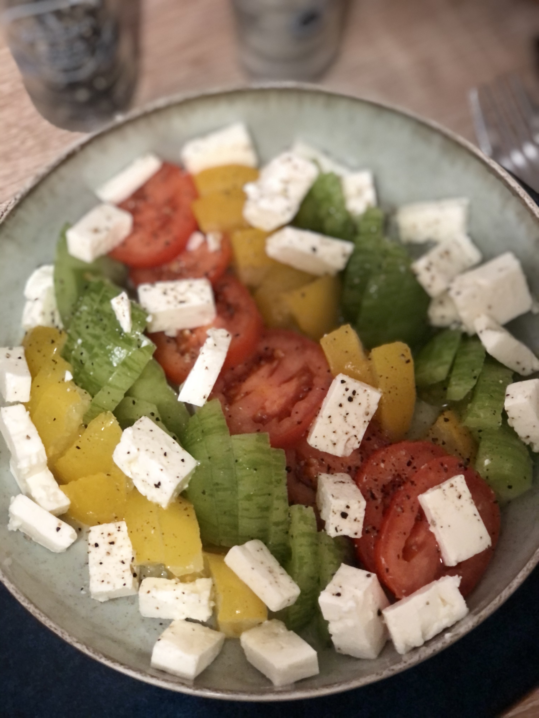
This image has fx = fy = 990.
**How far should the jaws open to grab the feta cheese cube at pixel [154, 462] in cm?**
2.3 centimetres

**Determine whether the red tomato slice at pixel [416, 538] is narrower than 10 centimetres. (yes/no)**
yes

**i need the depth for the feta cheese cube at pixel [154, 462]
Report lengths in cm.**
39.5 centimetres

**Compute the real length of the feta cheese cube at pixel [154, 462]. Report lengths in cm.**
3.4 centimetres

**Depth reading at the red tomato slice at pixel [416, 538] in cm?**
39.8 centimetres

